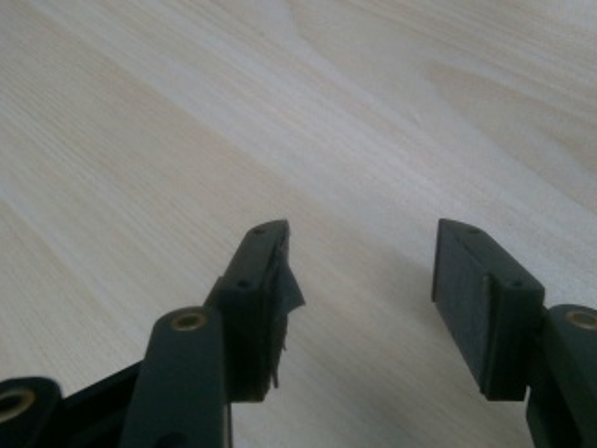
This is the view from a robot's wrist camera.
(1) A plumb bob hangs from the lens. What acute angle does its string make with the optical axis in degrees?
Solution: 22°.
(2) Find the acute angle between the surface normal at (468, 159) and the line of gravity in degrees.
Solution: 0°.
